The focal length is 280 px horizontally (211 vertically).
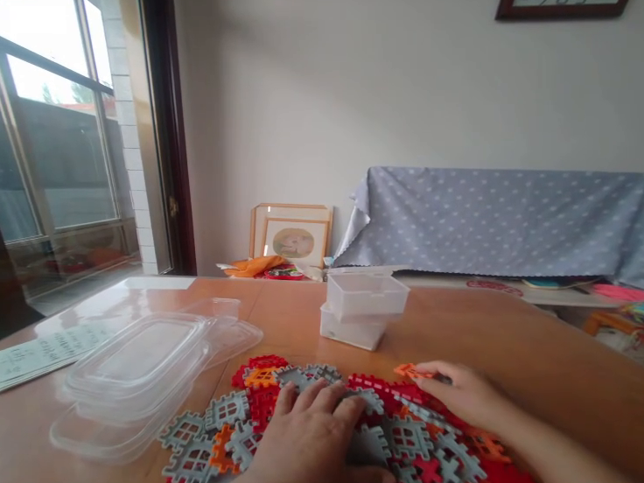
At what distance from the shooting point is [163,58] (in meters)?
1.154

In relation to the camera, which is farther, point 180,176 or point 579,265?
point 579,265

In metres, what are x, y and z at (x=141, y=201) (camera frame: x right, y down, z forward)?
(-0.987, -0.293, 1.433)

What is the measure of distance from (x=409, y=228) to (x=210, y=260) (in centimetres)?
127.9

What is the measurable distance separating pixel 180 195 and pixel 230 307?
1.102 meters

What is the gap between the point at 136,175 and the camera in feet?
4.533

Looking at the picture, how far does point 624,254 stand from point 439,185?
3.845 feet

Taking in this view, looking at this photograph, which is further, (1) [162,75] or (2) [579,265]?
(2) [579,265]

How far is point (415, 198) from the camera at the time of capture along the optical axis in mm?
1440

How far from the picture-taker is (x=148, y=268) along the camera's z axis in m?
1.590

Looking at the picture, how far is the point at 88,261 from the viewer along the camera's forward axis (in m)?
1.539

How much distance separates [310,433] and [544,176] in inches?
68.55

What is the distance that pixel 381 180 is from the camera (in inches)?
54.66

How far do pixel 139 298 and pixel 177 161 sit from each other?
3.280 feet

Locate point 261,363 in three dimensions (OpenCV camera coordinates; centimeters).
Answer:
(-9.9, 26.4, 44.2)

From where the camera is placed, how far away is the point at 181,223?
1458mm

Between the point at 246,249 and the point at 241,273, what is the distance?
565mm

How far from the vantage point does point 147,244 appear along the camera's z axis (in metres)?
1.535

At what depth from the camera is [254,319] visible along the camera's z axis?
0.617m

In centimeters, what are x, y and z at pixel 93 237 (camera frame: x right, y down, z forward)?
(-152.5, -3.8, 171.3)
